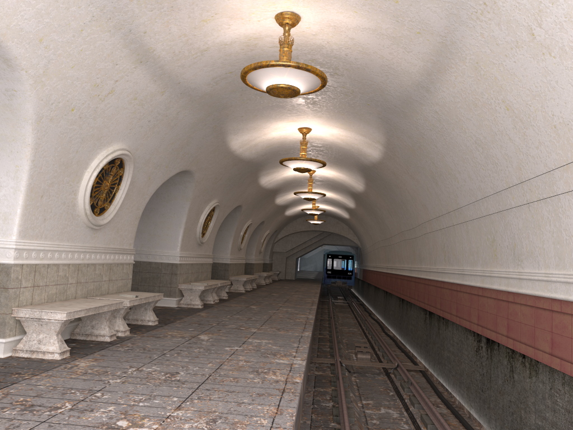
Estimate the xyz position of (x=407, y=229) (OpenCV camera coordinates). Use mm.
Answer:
(3172, 375, 13053)

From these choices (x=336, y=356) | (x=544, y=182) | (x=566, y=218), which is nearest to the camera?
(x=566, y=218)

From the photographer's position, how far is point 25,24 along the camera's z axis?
13.8 feet

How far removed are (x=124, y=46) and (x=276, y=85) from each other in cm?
169

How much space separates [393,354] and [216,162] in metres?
5.90

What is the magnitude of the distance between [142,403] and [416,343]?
9.84 meters

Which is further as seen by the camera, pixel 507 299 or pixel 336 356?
pixel 336 356

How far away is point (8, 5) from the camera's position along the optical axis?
3.94 metres

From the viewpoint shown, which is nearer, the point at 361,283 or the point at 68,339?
the point at 68,339

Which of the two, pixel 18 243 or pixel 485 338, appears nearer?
pixel 18 243

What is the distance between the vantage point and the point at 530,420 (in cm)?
558

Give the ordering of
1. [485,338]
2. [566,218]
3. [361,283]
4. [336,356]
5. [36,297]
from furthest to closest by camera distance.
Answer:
1. [361,283]
2. [336,356]
3. [485,338]
4. [36,297]
5. [566,218]

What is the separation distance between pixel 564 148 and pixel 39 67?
4.85m

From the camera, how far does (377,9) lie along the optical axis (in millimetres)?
5208

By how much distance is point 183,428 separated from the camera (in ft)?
11.2

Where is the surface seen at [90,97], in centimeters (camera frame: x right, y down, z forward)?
(-222, -134, 563)

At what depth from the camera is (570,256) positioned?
4.61 meters

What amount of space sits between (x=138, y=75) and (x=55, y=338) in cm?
316

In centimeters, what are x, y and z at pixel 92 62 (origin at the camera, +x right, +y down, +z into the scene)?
(-204, -160, 521)

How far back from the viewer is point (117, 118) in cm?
639

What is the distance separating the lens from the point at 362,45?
612 cm

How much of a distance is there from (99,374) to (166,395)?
3.12ft

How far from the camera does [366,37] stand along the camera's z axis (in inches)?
232
